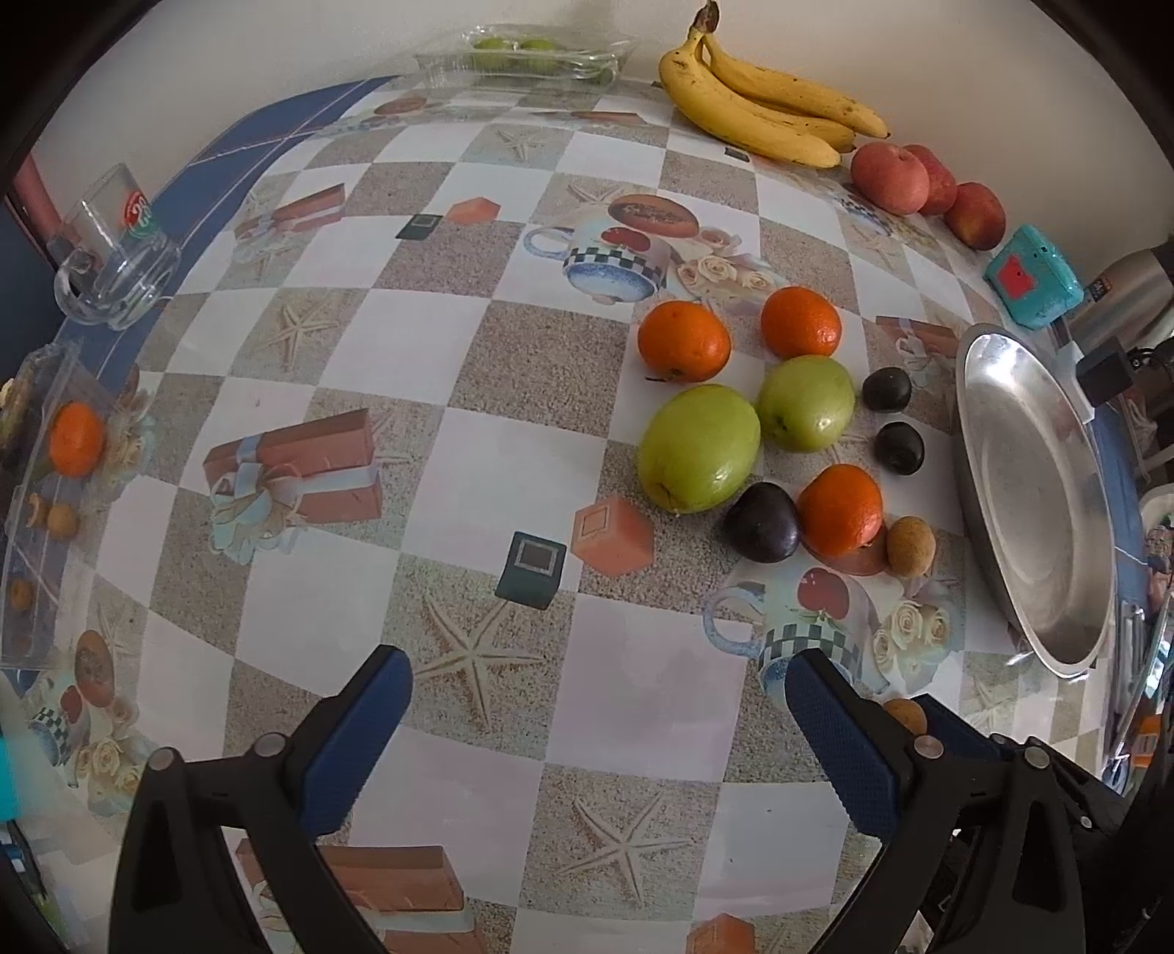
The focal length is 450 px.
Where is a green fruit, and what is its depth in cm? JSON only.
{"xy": [698, 448], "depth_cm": 14.0}
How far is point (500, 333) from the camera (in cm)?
18.6
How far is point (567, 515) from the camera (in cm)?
16.5
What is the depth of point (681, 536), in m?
0.168
